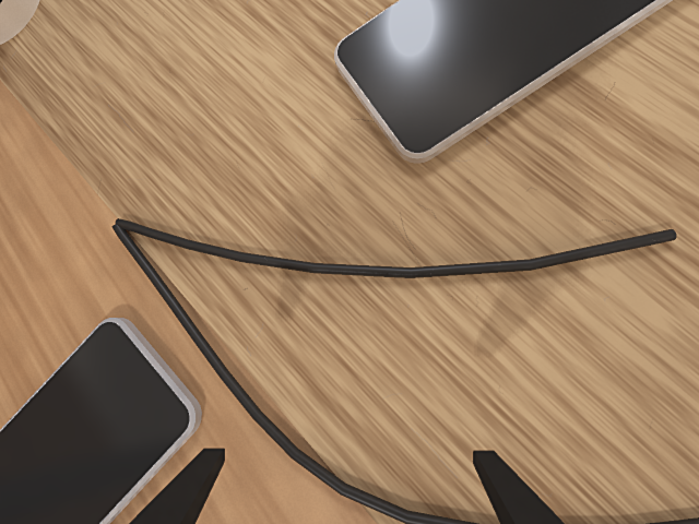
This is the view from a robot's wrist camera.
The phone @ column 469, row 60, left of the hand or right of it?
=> right
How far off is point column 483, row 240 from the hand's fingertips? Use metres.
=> 0.101 m
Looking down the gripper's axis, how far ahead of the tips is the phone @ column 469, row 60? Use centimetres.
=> 6.7 cm
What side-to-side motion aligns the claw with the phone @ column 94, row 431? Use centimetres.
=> left: 11.5 cm
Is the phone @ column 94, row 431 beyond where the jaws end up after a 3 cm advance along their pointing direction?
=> yes
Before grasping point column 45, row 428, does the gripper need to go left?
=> yes
